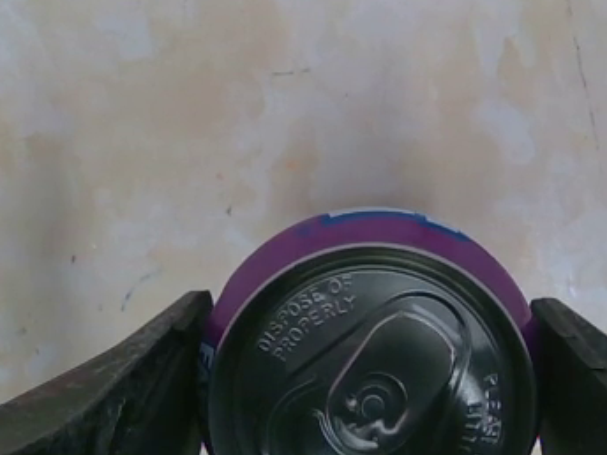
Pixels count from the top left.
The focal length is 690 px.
I'd like the distance from the camera to point (x=510, y=231). Use a full sentence.
From the lens, point (x=510, y=231) is about 22.1 cm away.

Is it the case that point (x=89, y=376) lies farther from the camera than point (x=53, y=129)? Return a boolean.
false

what depth is point (x=389, y=106) at
Use a full sentence.
Looking through the camera, point (x=389, y=106) is about 22.6 cm away.

